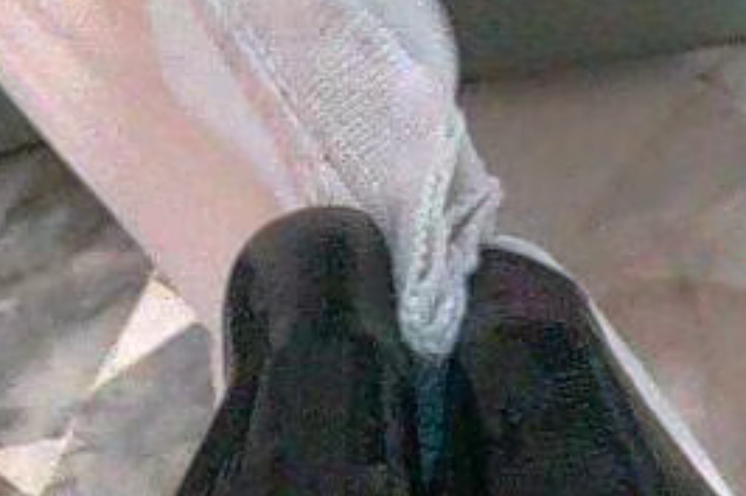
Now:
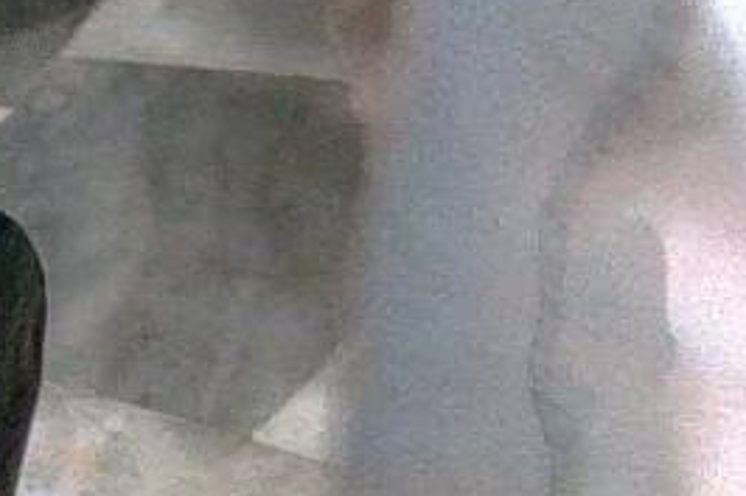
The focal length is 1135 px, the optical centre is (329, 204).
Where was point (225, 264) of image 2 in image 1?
out of view
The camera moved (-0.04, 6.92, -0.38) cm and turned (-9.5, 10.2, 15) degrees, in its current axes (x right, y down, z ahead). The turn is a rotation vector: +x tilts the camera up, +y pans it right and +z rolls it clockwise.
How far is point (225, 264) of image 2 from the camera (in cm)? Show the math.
Same point in image 1: out of view, so can't triangulate
Depth: about 90.7 cm
